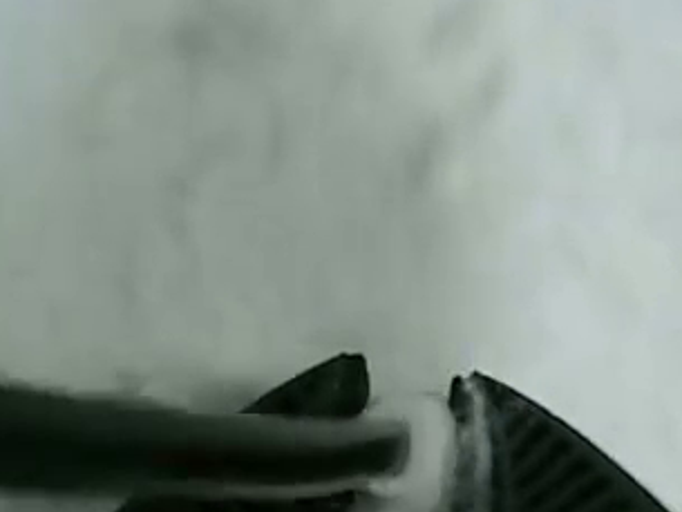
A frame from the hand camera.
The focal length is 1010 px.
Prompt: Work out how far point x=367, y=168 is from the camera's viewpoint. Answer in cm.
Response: 15.8 centimeters

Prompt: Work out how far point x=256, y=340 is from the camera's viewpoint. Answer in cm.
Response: 15.9 centimeters

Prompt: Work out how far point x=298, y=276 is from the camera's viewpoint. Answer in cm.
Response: 15.9 centimeters

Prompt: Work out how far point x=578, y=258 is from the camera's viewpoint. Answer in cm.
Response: 15.0 centimeters

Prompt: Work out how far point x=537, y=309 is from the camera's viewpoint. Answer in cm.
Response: 15.1 centimeters

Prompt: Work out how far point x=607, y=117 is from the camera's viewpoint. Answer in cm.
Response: 15.1 centimeters

